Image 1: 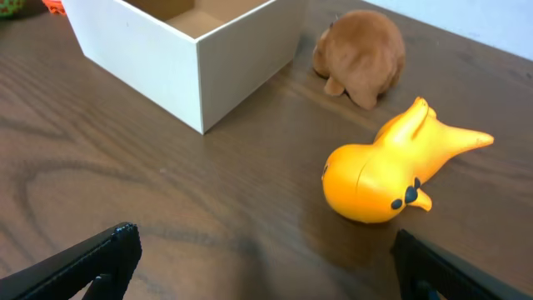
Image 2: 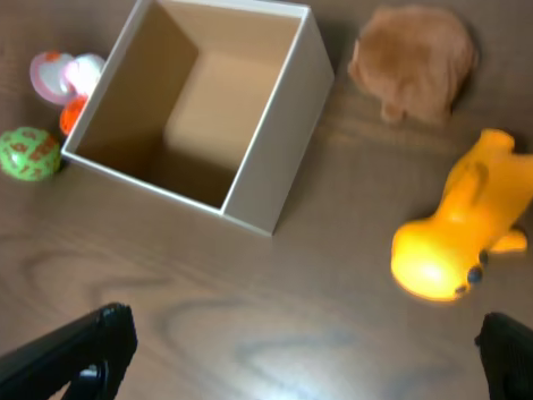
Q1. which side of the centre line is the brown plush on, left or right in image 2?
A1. right

